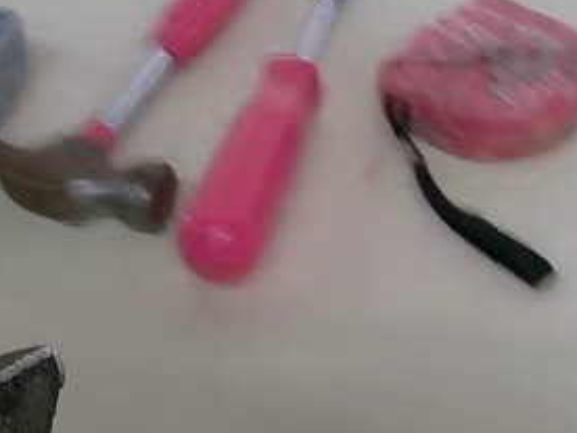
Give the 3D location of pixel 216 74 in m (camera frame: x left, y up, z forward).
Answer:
(0.025, 0.049, 0.296)

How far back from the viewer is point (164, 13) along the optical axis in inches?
11.98

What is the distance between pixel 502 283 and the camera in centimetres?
20.9

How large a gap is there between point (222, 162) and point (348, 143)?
0.148 ft

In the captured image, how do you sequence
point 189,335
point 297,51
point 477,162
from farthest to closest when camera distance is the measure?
point 297,51 > point 477,162 > point 189,335

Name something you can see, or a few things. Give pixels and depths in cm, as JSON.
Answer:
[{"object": "tape measure", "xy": [490, 74], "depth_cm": 25.2}]

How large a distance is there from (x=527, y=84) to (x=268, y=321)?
10.9 cm

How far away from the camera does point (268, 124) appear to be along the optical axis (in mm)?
245

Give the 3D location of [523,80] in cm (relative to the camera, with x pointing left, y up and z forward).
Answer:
(-6.9, 4.0, 25.1)

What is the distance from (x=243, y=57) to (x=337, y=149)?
2.59 inches

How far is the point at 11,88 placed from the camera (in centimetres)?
29.0

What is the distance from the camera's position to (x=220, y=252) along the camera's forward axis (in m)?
0.214

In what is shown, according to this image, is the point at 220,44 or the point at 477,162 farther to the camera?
the point at 220,44

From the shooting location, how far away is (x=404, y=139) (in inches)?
10.04

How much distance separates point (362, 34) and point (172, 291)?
136 mm

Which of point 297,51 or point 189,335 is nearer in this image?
point 189,335

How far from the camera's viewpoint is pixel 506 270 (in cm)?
21.2

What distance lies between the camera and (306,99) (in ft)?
0.848
